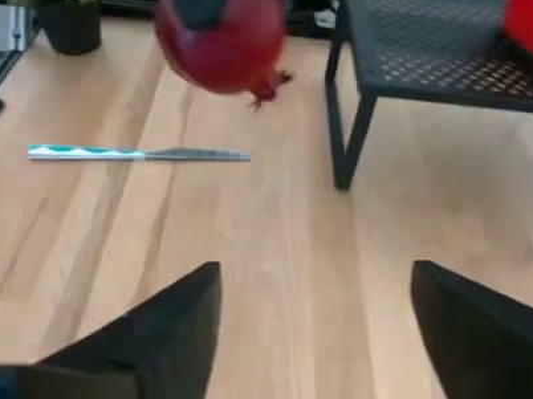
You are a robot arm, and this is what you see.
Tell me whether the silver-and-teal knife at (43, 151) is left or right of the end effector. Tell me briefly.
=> Confirmed: left.
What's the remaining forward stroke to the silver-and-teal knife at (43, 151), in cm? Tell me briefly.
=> Looks like 33.5 centimetres.
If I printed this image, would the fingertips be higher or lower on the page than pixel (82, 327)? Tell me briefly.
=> In the image, the fingertips appear higher than pixel (82, 327).
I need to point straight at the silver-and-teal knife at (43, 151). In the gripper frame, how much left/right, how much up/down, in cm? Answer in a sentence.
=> You'd move 24.9 centimetres left and 4.8 centimetres down.
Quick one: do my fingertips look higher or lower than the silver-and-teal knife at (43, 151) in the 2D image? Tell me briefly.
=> The fingertips are lower in the 2D image.
